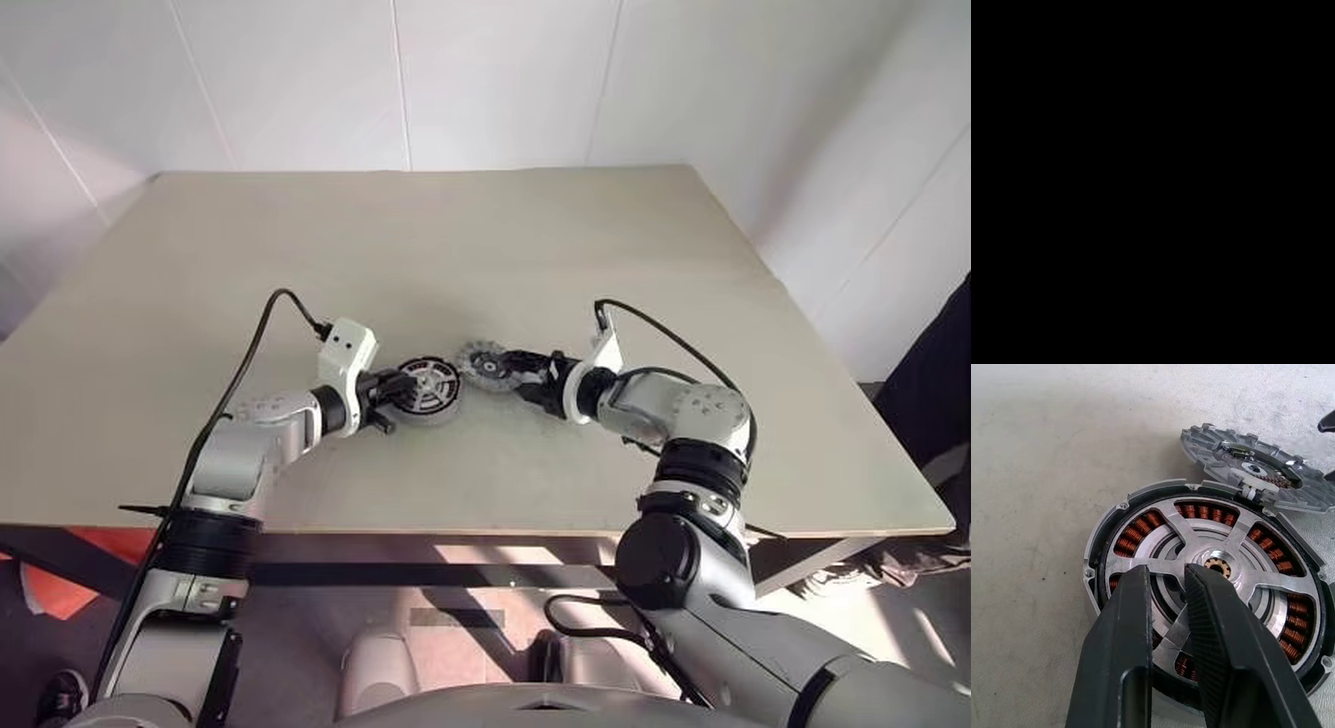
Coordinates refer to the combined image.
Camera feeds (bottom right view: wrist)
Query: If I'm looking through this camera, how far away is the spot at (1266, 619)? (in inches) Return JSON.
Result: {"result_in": 4.3}
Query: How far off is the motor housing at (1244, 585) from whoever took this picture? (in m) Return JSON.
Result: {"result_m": 0.109}
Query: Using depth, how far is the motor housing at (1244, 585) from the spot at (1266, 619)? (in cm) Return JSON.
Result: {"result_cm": 1.5}
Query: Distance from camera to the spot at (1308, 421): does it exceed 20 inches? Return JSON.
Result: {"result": false}
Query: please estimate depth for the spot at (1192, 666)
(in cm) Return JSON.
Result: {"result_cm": 8.6}
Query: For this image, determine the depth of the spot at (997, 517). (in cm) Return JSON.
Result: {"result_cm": 14.0}
